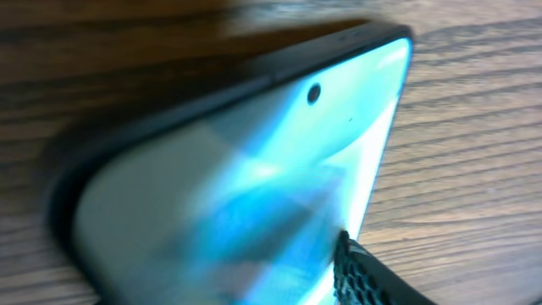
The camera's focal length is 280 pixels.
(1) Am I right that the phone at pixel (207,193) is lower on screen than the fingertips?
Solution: No.
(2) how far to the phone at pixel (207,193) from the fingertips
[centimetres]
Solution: 3.8cm.
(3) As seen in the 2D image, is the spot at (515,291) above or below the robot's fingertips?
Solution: Below.
